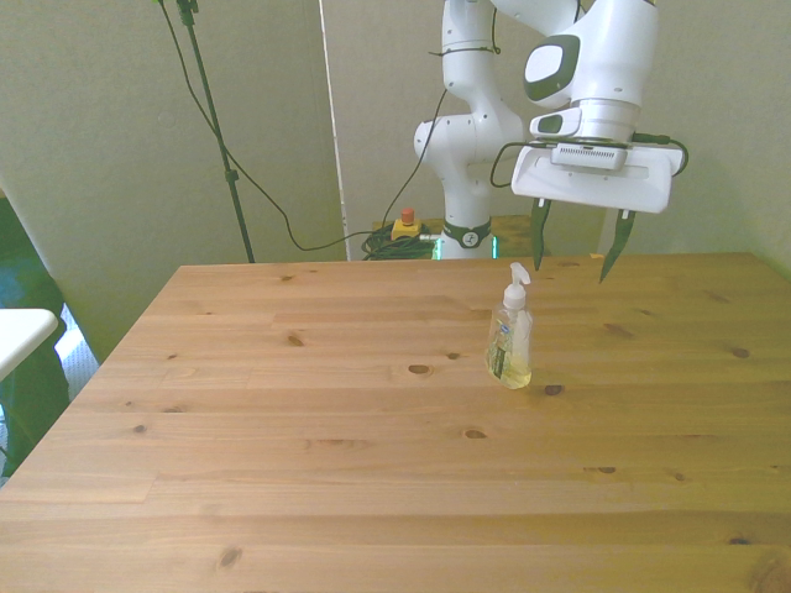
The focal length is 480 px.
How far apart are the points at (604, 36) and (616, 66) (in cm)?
3.9
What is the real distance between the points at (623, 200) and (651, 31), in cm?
19.8
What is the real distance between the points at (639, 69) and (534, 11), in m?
0.275
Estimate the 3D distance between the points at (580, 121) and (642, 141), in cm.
8.2
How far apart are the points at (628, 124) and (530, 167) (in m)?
0.127
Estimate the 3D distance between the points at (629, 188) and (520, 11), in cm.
37.6
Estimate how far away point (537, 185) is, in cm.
66.1
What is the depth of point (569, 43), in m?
0.619
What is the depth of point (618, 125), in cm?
59.0
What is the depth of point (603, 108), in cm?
58.9
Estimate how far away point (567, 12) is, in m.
0.761
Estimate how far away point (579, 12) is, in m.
0.756
